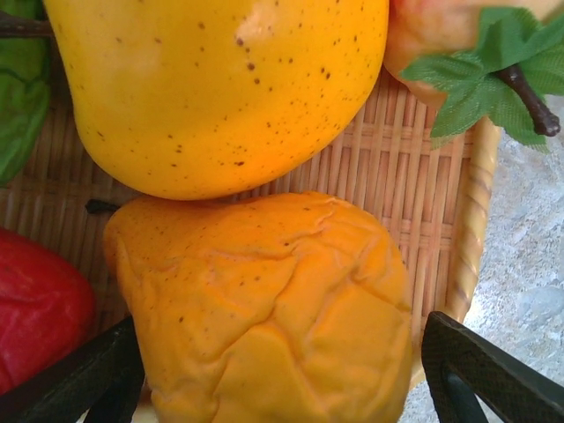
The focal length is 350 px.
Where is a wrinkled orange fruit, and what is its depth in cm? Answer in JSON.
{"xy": [265, 300], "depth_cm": 6.7}
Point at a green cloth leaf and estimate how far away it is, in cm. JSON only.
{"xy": [476, 74], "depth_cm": 7.7}
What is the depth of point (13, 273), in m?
0.068
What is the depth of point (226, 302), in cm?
6.7
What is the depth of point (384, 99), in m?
0.118
